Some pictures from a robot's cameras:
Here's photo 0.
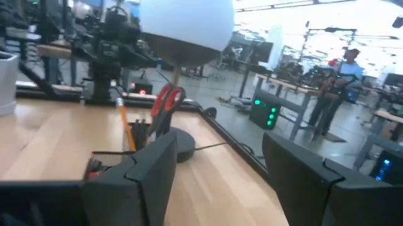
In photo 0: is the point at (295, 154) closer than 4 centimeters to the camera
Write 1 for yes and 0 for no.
0
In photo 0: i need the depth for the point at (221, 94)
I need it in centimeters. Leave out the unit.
503.6
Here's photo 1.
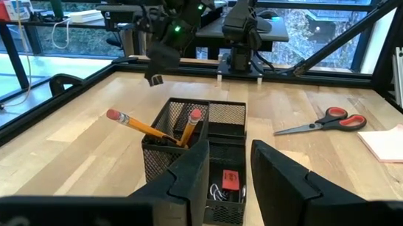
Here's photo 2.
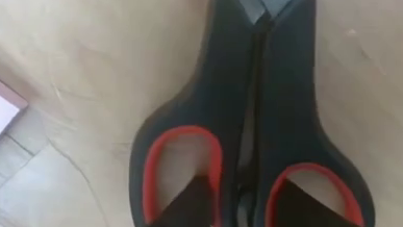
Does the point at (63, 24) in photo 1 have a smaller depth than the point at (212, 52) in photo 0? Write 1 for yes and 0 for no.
0
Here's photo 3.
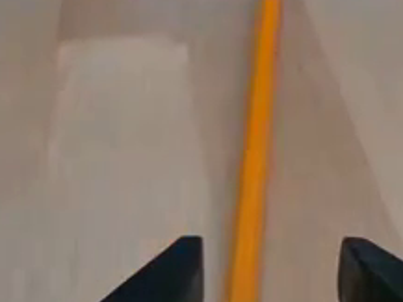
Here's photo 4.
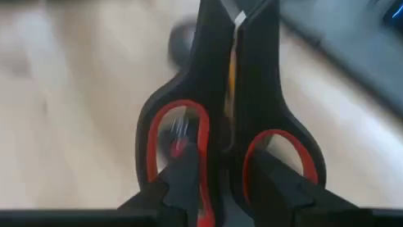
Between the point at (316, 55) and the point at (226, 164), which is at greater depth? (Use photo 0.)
point at (316, 55)
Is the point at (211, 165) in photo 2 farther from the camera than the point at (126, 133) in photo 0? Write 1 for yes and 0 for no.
0
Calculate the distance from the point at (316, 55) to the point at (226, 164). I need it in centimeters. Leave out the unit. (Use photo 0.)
510.5
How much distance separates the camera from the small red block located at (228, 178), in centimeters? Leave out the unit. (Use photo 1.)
31.4
